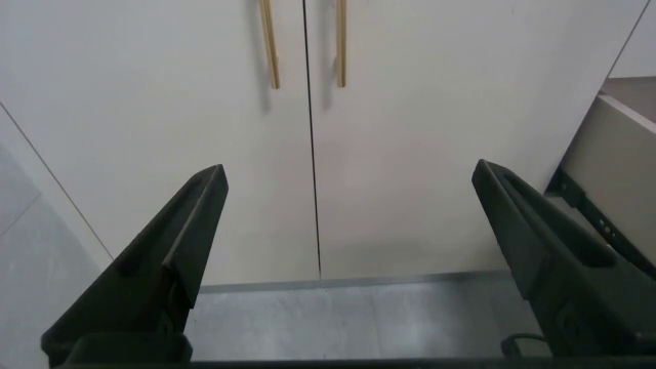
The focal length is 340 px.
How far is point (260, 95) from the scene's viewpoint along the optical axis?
0.390 meters

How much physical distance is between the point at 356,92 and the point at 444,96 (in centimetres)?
10.9

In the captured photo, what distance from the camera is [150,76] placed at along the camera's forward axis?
1.209 ft

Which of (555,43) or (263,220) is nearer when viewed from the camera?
(555,43)

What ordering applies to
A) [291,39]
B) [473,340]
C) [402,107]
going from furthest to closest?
[473,340]
[402,107]
[291,39]

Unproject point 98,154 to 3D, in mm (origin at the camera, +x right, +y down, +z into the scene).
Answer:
(-295, -43, 432)

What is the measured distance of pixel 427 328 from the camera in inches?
27.12

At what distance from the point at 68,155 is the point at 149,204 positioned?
4.63 inches

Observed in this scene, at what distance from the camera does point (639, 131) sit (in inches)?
16.89

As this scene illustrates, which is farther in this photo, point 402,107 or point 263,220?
point 263,220

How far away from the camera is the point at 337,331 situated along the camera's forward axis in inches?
27.01

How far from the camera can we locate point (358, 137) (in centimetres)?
43.5

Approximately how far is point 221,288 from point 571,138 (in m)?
0.703

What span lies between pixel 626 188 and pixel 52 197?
81.0 centimetres

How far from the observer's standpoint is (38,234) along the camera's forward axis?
0.464 metres

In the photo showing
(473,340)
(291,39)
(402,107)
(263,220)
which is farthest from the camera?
(473,340)

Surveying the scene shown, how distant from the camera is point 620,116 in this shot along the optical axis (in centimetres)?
43.7

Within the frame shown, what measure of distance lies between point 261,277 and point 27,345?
1.096 ft

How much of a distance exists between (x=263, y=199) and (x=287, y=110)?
0.152 m

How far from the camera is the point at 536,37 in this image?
0.363 m

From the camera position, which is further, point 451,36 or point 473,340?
point 473,340

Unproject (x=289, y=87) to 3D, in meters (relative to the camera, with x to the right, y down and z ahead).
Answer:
(-0.041, -0.115, 0.385)

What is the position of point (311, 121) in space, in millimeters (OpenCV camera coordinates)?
(-18, -83, 418)
